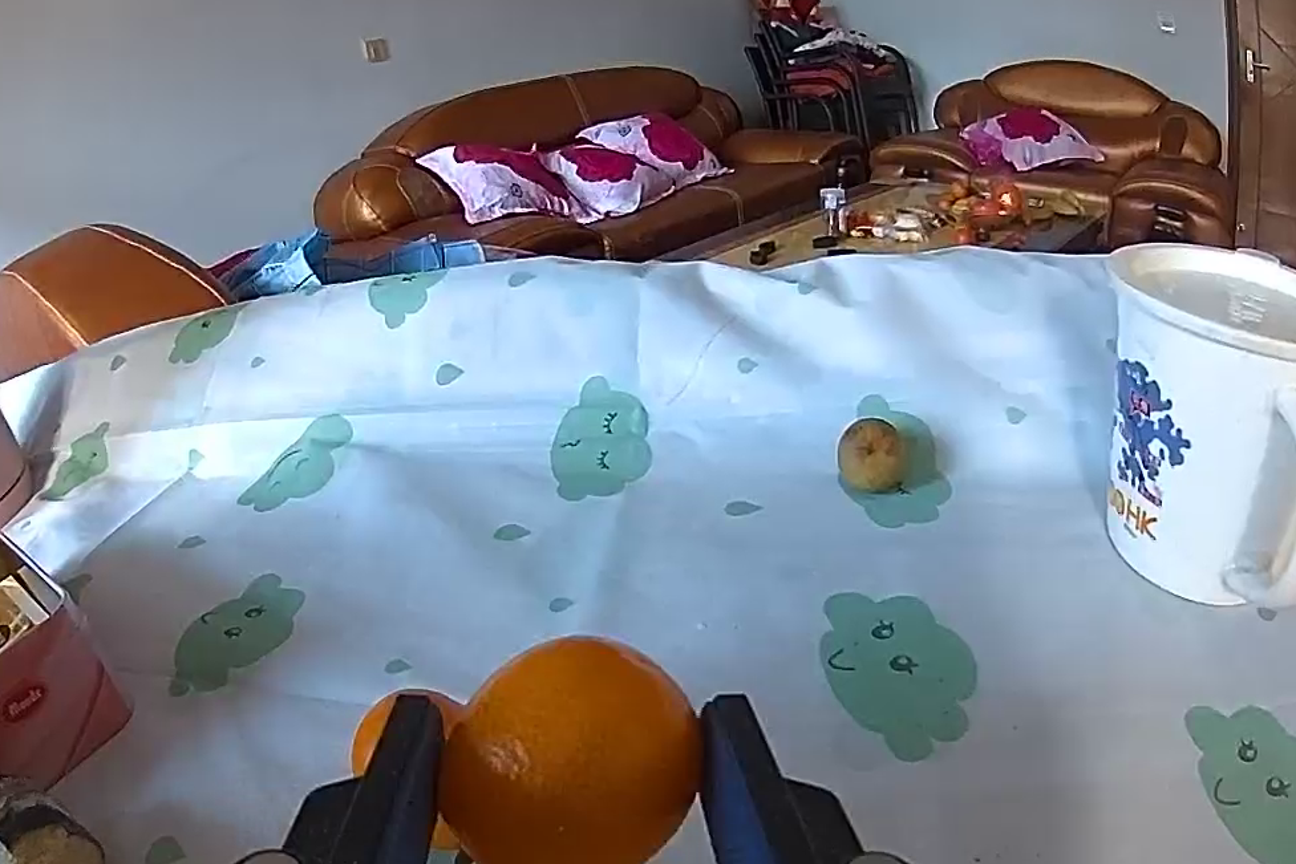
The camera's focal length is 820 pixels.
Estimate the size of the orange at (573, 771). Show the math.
True span ≈ 3.5 cm
Edge pixels: (485, 683), (655, 853)
Span in the image = √((655 − 485)² + (853 − 683)²) = 240 px
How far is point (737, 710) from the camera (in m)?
0.11
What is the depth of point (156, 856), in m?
0.19
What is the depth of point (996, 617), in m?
0.22
